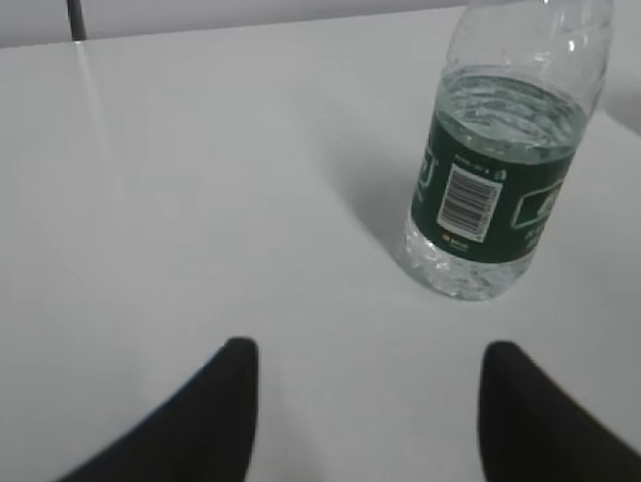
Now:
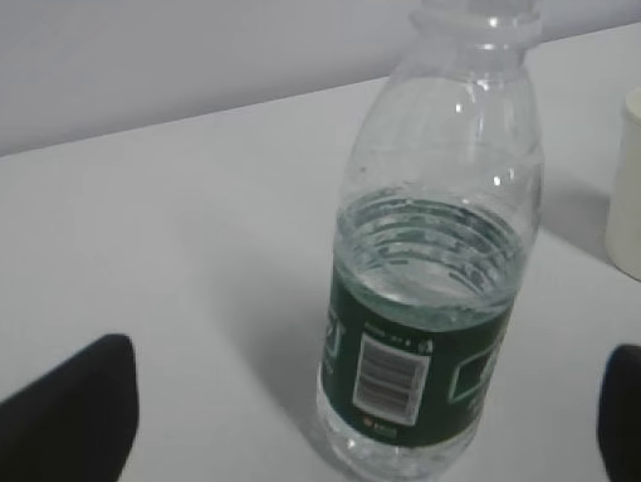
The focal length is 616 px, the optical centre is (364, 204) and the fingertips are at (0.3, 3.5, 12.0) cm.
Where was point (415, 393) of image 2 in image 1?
[486, 214]
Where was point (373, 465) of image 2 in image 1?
[445, 276]
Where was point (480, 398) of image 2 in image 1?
[536, 234]
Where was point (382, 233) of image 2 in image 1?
[476, 87]
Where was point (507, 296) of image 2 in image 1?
[569, 143]
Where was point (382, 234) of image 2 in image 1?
[476, 88]
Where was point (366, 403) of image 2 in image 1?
[447, 222]
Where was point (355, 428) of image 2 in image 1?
[435, 244]
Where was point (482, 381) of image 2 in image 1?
[539, 218]
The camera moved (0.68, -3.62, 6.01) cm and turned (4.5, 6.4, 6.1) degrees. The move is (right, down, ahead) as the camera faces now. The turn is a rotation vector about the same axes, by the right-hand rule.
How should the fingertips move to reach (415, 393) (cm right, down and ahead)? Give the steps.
In image 1: (486, 214)
Lens distortion: small
Without the rotation = (486, 214) rotated by (-4.5, -6.4, -6.1) degrees = (419, 253)
Disparity in y = 253 - 393 = -140 px
Pixels from centre = 253 - 204 = 49 px
Depth = (focal length * move down - pixels from centre * move ahead) / disparity = (616 * (-3.62) - 49 * 6.01) / (-140) = (-2229.92 - 294.49) / (-140) = -2524.41 / (-140) = 18.0 cm
Right of the camera = (x - centre x) * depth / focal length = (415 - 364) * 18.0 / 616 = 1.5 cm
Down from the camera = (y - centre y) * depth / focal length = (393 - 204) * 18.0 / 616 = 5.5 cm
Offset = (right, down, depth) - fingertips = (1.5, 5.5, 18.0) - (0.3, 3.5, 12.0) = (1.2, 2.0, 6.0) cm
Between the fingers? no
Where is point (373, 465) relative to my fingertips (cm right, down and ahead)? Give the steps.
In image 1: (445, 276)
Lens distortion: small
Without the rotation = (445, 276) rotated by (-4.5, -6.4, -6.1) degrees = (386, 319)
Disparity in y = 319 - 465 = -146 px
Pixels from centre = 319 - 204 = 115 px
Depth = (focal length * move down - pixels from centre * move ahead) / disparity = (616 * (-3.62) - 115 * 6.01) / (-146) = (-2229.92 - 691.15) / (-146) = -2921.07 / (-146) = 20.0 cm
Right of the camera = (x - centre x) * depth / focal length = (373 - 364) * 20.0 / 616 = 0.3 cm
Down from the camera = (y - centre y) * depth / focal length = (465 - 204) * 20.0 / 616 = 8.5 cm
Offset = (right, down, depth) - fingertips = (0.3, 8.5, 20.0) - (0.3, 3.5, 12.0) = (0.0, 5.0, 8.0) cm
Between the fingers? no
